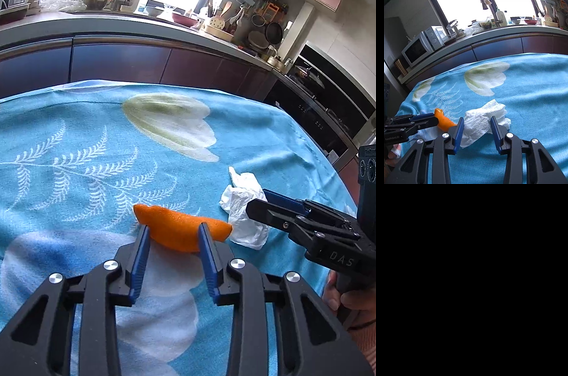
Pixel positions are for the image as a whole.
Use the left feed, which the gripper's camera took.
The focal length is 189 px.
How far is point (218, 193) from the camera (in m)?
0.190
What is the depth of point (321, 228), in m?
0.104
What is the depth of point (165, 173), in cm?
18.1
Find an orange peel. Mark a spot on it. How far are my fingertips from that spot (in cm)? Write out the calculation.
Where the fingertips would meet: at (172, 230), depth: about 13.1 cm
Orange peel: at (180, 229), depth: about 12.8 cm
Forward = object depth - fingertip depth = 12.8 - 13.1 = -0.3 cm
Right of the fingertips: about 0.5 cm
Down from the fingertips: about -0.2 cm
Total distance = sqrt(forward^2 + right^2 + down^2) = sqrt((-0.3)^2 + 0.5^2 + (-0.2)^2) = 0.6 cm
